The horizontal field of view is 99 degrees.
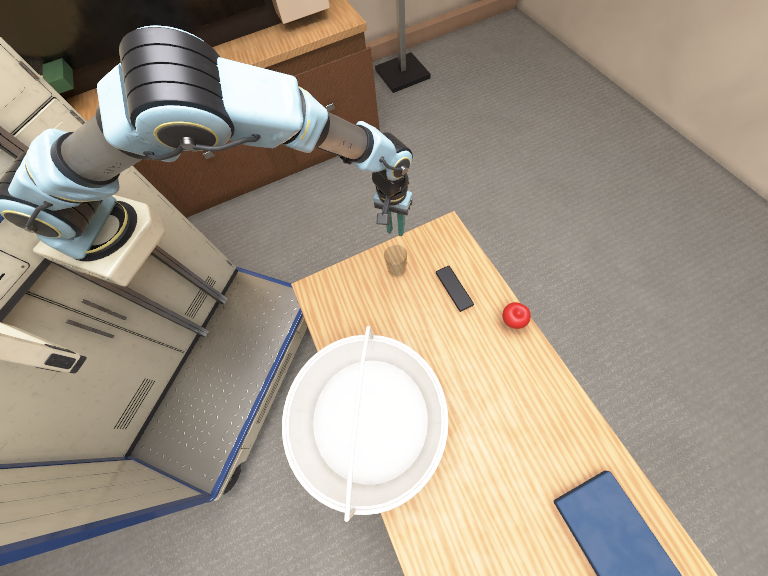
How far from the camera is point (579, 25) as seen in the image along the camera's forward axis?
6.359 feet

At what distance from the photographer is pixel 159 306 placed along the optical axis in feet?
3.308

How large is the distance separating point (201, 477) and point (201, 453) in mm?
71

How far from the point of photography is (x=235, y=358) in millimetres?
1221

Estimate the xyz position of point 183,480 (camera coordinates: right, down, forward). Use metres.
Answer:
(-0.648, 0.622, 1.063)

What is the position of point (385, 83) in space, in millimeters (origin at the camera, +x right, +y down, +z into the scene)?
(9, -1276, 2052)

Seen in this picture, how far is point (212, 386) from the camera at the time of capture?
1.184 metres

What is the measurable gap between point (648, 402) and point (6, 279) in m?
1.826

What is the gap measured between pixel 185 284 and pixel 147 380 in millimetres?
333

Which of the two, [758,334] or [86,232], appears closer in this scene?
[86,232]

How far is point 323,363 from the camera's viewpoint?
85.6 cm

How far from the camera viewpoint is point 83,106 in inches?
49.01

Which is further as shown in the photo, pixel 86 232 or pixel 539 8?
pixel 539 8

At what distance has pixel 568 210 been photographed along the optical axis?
156.0cm

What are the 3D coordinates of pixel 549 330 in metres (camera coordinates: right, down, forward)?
(0.669, 0.172, 1.330)

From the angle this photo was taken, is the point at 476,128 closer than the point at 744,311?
No

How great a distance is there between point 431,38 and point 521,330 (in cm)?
219.0

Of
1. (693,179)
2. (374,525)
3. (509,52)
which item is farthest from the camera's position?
(509,52)

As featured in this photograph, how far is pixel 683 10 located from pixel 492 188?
1112 millimetres

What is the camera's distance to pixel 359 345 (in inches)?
33.88

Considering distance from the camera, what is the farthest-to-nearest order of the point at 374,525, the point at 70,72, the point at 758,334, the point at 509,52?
the point at 509,52 → the point at 758,334 → the point at 70,72 → the point at 374,525

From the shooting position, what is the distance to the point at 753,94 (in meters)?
1.389

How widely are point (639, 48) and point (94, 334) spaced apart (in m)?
2.633
